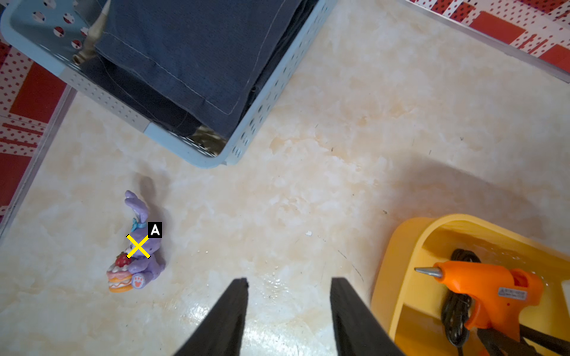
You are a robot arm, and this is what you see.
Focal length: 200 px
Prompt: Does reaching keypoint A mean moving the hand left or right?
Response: left

